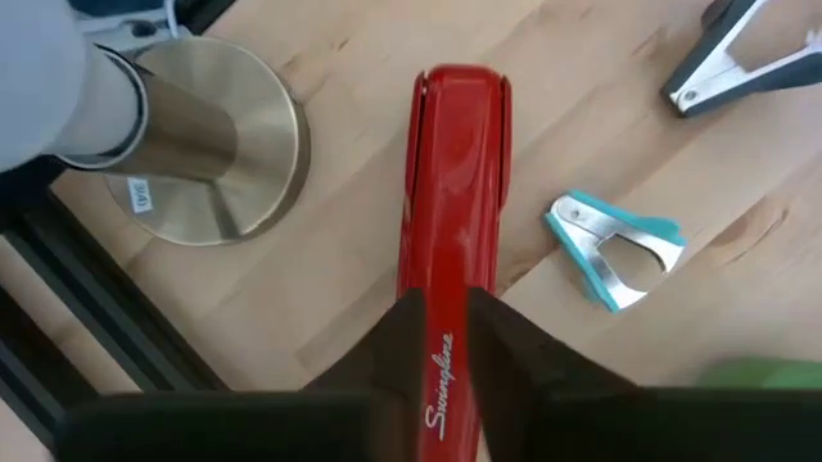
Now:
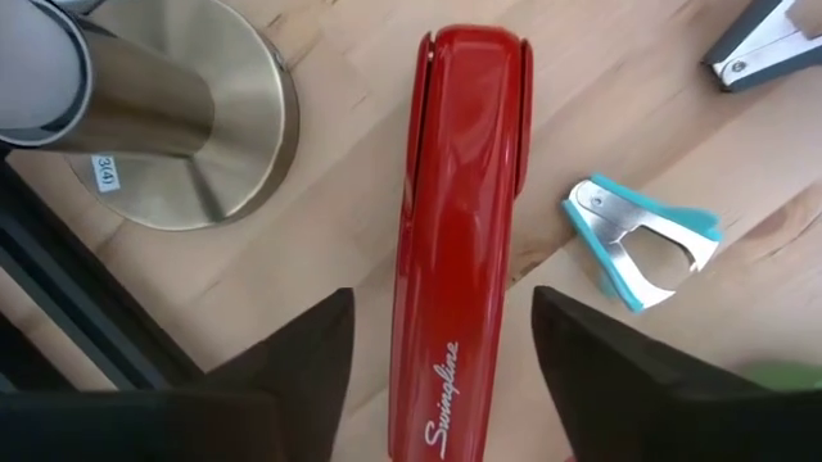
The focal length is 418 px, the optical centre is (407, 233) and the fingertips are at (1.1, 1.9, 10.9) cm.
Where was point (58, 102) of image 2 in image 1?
[118, 133]
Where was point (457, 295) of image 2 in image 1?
[451, 293]
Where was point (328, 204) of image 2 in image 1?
[334, 224]
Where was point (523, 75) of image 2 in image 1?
[503, 106]
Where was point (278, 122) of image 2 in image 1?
[292, 151]
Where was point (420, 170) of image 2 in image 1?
[417, 190]
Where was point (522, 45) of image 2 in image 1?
[501, 81]
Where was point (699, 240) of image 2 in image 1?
[666, 245]
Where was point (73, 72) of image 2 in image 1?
[132, 109]
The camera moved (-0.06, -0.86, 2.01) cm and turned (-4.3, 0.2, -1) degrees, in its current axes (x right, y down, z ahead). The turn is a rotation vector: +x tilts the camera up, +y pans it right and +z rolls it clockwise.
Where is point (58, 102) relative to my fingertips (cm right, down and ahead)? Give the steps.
Same point in image 1: (118, 133)
Lens distortion: small
Corrected for the turn = (118, 133) rotated by (4.3, -0.2, 1) degrees = (112, 94)
Shift in x = 112 - 58 = 54 px
Pixels from centre = 112 - 407 = -295 px
Depth = (focal length * move right - pixels from centre * move ahead) / shift = (418 * (-0.06) - (-295) * 2.01) / 54 = (-25.08 - (-592.95)) / 54 = 567.87 / 54 = 10.5 cm
Right of the camera ~ -8.9 cm
Down from the camera ~ -3.4 cm
From the fingertips = (right, down, depth) - fingertips = (-8.9, -3.4, 10.5) - (1.1, 1.9, 10.9) = (-10.0, -5.3, -0.4) cm
Between the fingers? no
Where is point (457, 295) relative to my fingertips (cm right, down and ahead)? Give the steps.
Same point in image 1: (451, 293)
Lens distortion: small
Corrected for the turn = (451, 293) rotated by (4.3, -0.2, 1) degrees = (448, 262)
Shift in y = 262 - 295 = -33 px
Pixels from centre = 262 - 233 = 29 px
Depth = (focal length * move down - pixels from centre * move ahead) / shift = (418 * (-0.86) - 29 * 2.01) / (-33) = (-359.48 - 58.29) / (-33) = -417.77 / (-33) = 12.7 cm
Right of the camera = (x - centre x) * depth / focal length = (457 - 407) * 12.7 / 418 = 1.5 cm
Down from the camera = (y - centre y) * depth / focal length = (295 - 233) * 12.7 / 418 = 1.9 cm
From the fingertips = (right, down, depth) - fingertips = (1.5, 1.9, 12.7) - (1.1, 1.9, 10.9) = (0.4, 0.0, 1.8) cm
Between the fingers? no
